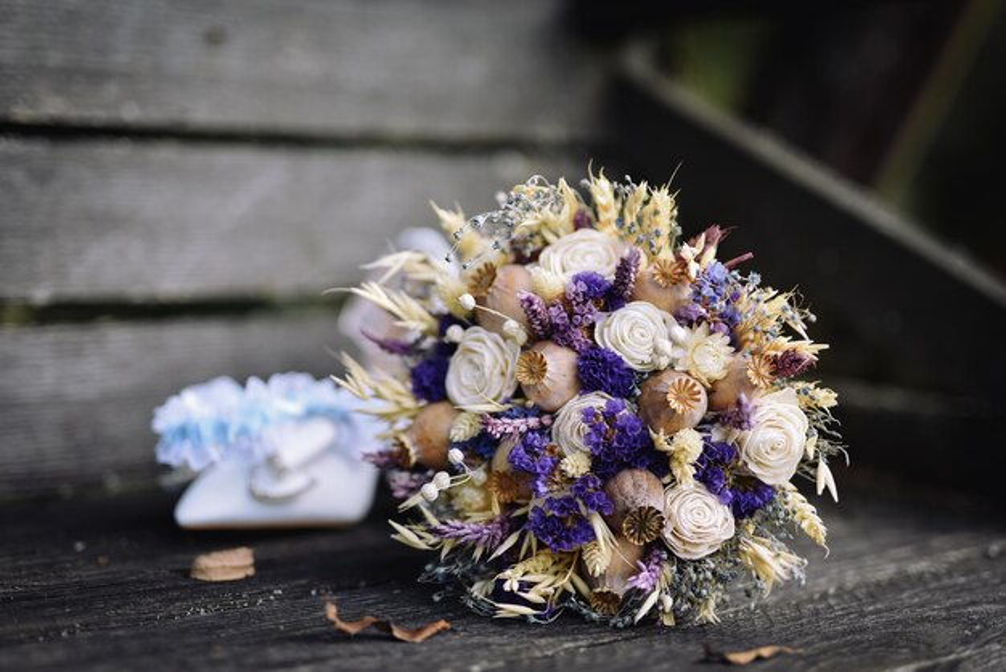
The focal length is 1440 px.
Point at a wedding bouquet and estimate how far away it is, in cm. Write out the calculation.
Pixel: (595, 410)
Opposite edges: (373, 270), (821, 545)
Apparent size = √((821 − 373)² + (545 − 270)²) = 526 px
Actual size ≈ 24.8 cm
Distance from the camera = focal length × actual size / apparent size = 1440 × 24.8 / 526 = 67.9 cm
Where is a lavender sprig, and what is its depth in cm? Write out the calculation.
Pixel: (624, 278)
Opposite edges: (613, 309), (635, 248)
Apparent size = √((635 − 613)² + (309 − 248)²) = 65 px
Actual size ≈ 3.1 cm
Distance from the camera = focal length × actual size / apparent size = 1440 × 3.1 / 65 = 68.7 cm
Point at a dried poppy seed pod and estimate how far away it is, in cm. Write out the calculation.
Pixel: (614, 577)
Opposite edges: (597, 611), (630, 542)
Apparent size = √((630 − 597)² + (611 − 542)²) = 76 px
Actual size ≈ 3.6 cm
Distance from the camera = focal length × actual size / apparent size = 1440 × 3.6 / 76 = 68.2 cm
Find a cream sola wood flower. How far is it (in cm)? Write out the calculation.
Pixel: (775, 438)
Opposite edges: (767, 483), (785, 388)
Apparent size = √((785 − 767)² + (483 − 388)²) = 97 px
Actual size ≈ 4.4 cm
Distance from the camera = focal length × actual size / apparent size = 1440 × 4.4 / 97 = 65.3 cm
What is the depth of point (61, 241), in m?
0.90
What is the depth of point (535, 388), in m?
0.68
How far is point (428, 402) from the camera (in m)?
0.73
